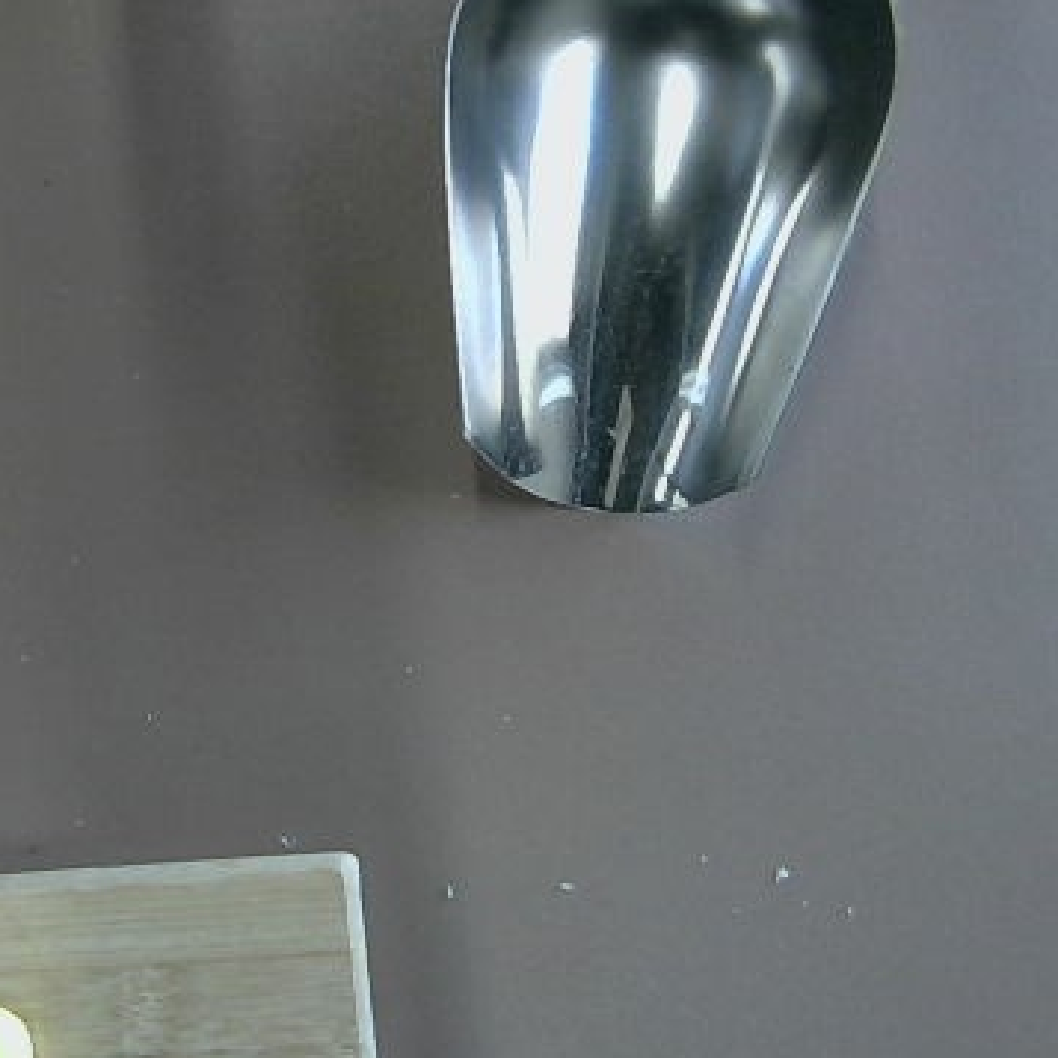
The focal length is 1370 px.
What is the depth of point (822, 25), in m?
0.29
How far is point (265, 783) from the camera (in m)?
0.34
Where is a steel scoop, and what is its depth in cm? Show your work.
Position in the image: (674, 31)
Endpoints: (448, 149), (875, 149)
Apparent size = 875 − 448 = 427 px
True size ≈ 9.2 cm
Distance = focal length × true size / apparent size = 1370 × 9.2 / 427 = 29.5 cm
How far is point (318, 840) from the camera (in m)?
0.34
